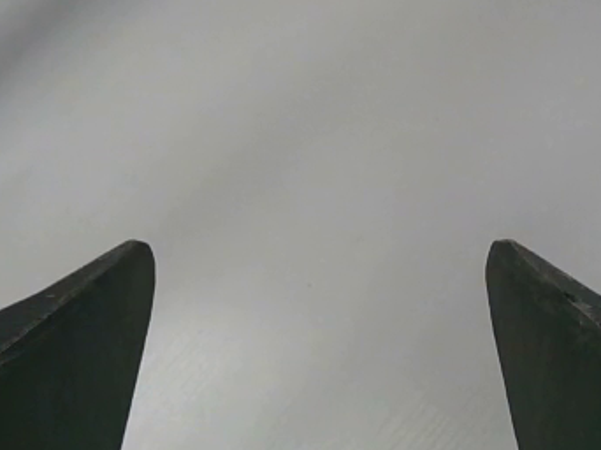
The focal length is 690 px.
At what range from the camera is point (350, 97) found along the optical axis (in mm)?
489

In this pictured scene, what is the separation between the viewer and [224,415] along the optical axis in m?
0.424

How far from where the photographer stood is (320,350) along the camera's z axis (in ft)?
1.385

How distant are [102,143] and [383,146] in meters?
0.226

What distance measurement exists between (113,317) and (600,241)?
34.1cm

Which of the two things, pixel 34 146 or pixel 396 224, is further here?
pixel 34 146

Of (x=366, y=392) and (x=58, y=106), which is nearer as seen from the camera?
(x=366, y=392)

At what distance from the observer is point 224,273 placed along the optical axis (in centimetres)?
46.4

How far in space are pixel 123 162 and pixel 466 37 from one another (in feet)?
0.892

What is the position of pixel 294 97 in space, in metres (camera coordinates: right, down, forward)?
(-0.004, -0.095, 0.505)

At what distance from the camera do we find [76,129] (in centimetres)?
55.9

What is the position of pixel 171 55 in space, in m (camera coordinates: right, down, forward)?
(-0.105, -0.139, 0.560)

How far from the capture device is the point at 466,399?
38.5cm

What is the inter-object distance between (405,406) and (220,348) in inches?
4.79

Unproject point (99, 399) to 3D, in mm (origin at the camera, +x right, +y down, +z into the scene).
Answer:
(-33, 29, 118)

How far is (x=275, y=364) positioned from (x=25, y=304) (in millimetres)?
328

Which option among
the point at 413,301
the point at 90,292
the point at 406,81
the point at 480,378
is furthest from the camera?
the point at 406,81

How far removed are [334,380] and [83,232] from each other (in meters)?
0.222

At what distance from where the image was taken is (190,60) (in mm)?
551

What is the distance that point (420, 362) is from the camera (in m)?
0.400

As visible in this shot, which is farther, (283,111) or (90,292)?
(283,111)

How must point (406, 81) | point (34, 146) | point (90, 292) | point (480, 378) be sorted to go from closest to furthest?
point (90, 292)
point (480, 378)
point (406, 81)
point (34, 146)

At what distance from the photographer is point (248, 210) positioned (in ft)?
1.567
